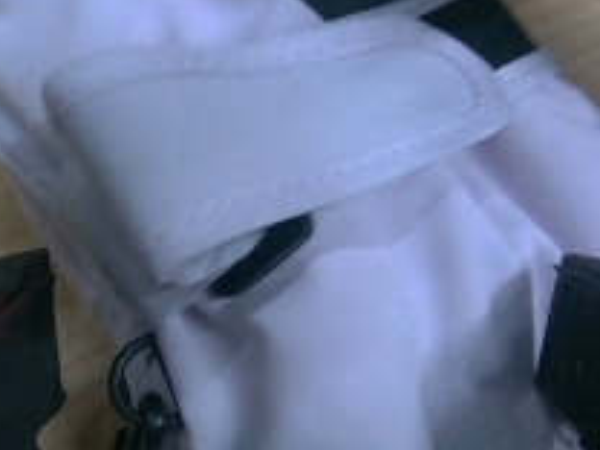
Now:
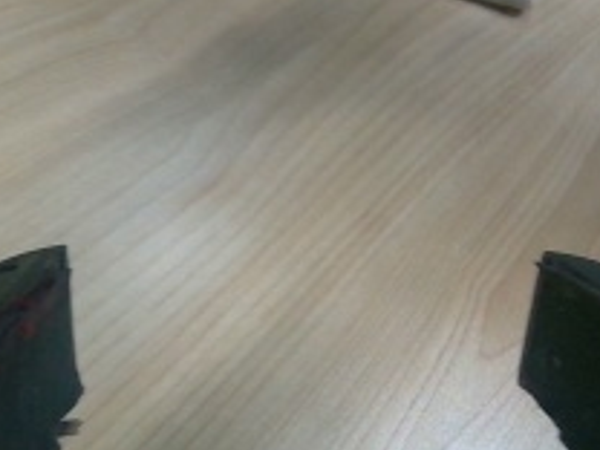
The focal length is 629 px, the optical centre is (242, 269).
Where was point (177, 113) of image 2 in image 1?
hidden
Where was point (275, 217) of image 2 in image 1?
hidden
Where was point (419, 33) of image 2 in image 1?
[536, 21]
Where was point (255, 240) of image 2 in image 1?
hidden
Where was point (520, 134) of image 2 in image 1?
out of view
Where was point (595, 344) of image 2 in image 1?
on the gripper
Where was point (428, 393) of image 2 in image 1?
out of view
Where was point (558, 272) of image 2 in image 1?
on the gripper
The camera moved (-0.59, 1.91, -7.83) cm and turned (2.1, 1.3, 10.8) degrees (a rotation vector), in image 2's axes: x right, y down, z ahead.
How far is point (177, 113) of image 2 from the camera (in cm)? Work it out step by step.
In image 1: hidden, so can't triangulate
Depth by eye: about 23.5 cm
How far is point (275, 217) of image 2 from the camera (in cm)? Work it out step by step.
In image 1: hidden, so can't triangulate
Depth by eye: about 22.2 cm
